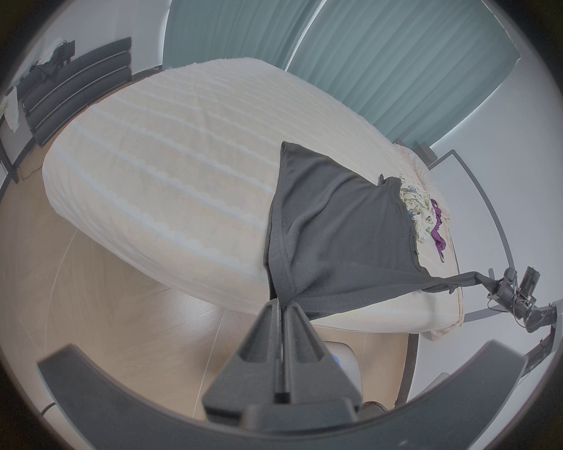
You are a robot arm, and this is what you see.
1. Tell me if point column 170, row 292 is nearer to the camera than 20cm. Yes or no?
no
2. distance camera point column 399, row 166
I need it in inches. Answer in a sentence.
From where the picture was taken, point column 399, row 166 is about 32.2in away.
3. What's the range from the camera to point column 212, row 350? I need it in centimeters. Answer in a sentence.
Point column 212, row 350 appears at a camera distance of 43.5cm.
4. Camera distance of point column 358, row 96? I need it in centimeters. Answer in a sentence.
The depth of point column 358, row 96 is 110.9cm.
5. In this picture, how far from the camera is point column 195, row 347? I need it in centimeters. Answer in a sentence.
The camera is separated from point column 195, row 347 by 41.9cm.
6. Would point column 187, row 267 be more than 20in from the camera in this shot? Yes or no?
no
